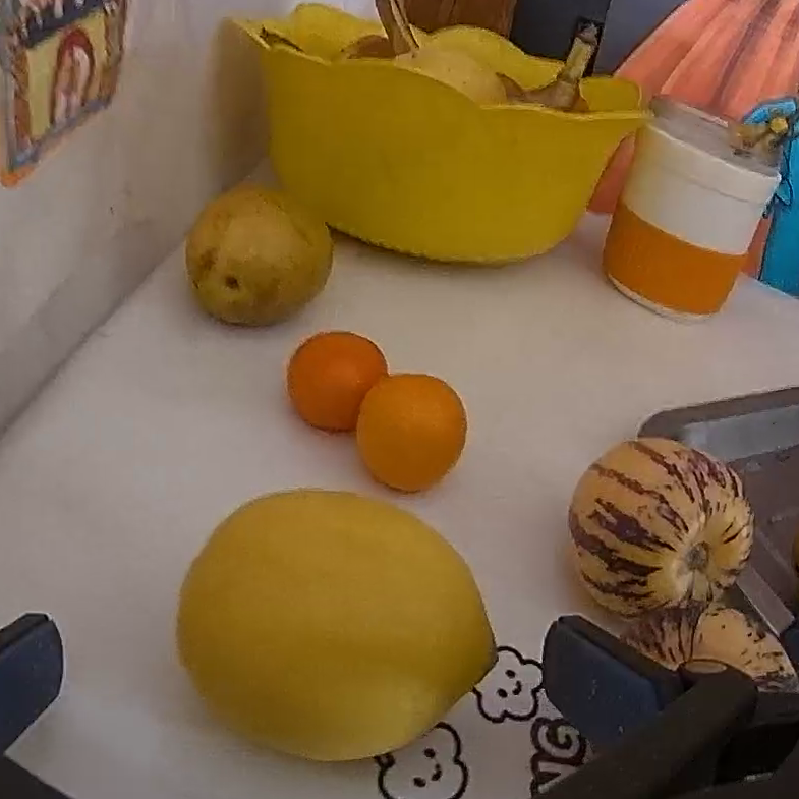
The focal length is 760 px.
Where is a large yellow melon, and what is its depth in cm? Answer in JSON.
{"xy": [333, 626], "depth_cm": 12.7}
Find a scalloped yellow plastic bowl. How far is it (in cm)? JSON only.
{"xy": [411, 167], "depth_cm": 29.9}
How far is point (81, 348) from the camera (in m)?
0.252
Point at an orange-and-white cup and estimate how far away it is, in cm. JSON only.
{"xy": [694, 200], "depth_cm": 32.1}
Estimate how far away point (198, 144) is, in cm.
32.0
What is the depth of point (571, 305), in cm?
34.7
